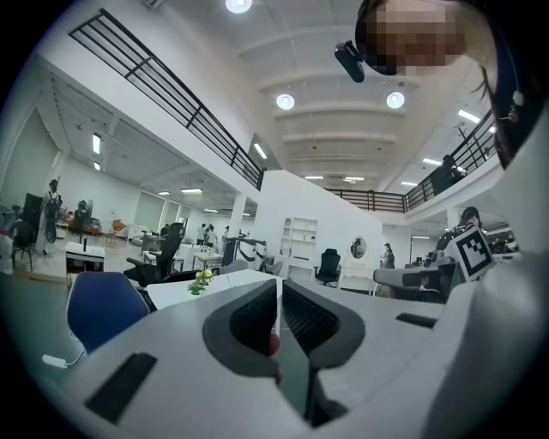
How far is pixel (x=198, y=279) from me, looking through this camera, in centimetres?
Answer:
It's about 65.3 centimetres away.
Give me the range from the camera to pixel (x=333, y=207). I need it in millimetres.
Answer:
I'd say 3558 millimetres.
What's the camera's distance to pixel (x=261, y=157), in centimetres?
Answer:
Roughly 643.7 centimetres from the viewpoint.
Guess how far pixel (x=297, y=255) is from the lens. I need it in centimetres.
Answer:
It's 346.8 centimetres away.
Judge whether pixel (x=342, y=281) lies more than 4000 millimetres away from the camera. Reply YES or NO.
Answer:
NO.
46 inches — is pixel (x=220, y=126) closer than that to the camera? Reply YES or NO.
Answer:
NO.
